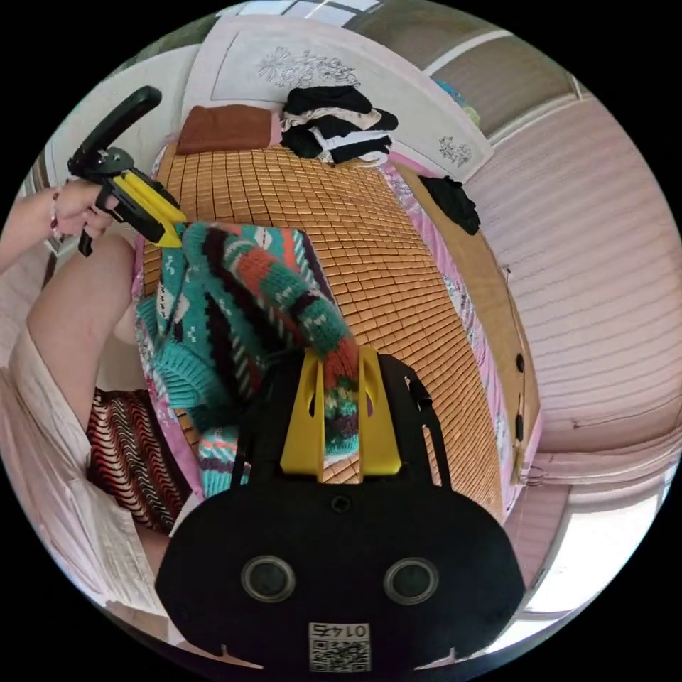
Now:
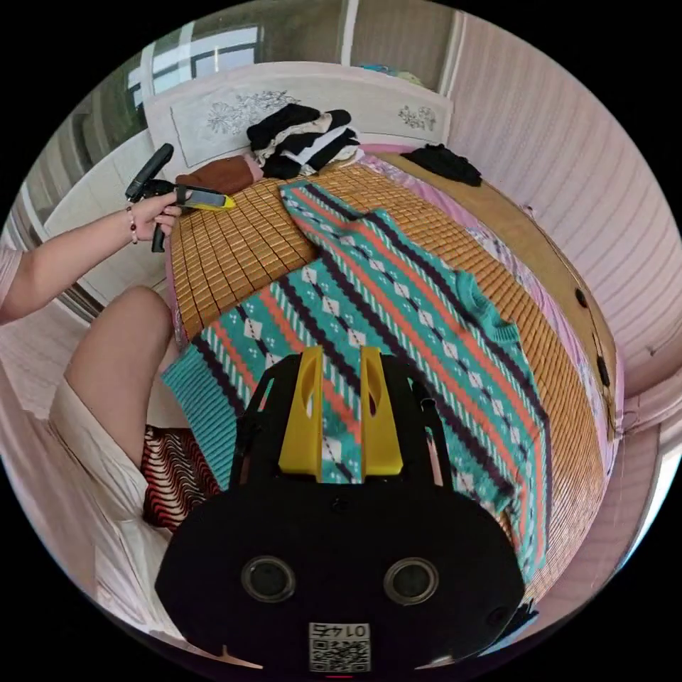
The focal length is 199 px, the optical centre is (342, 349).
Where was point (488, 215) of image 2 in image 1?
[466, 268]
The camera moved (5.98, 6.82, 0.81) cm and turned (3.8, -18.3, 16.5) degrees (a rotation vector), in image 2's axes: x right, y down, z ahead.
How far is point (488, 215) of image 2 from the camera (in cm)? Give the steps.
Same point in image 1: (466, 268)
Lens distortion: too large to triangulate
Depth by eye ≈ 71.9 cm
